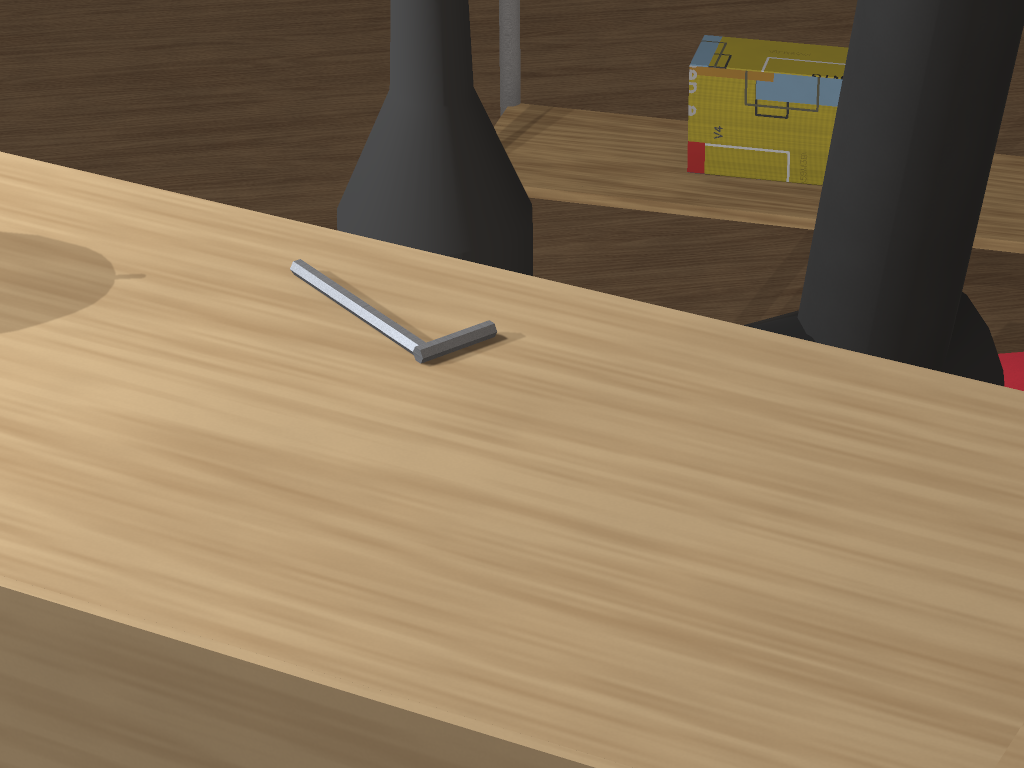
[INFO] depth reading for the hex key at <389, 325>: 88 cm
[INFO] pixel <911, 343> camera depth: 118 cm
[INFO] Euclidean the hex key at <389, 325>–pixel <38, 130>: 286 cm
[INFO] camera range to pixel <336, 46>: 389 cm
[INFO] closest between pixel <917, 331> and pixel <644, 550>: Pixel <644, 550>
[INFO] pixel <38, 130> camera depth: 368 cm
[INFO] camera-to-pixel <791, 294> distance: 329 cm
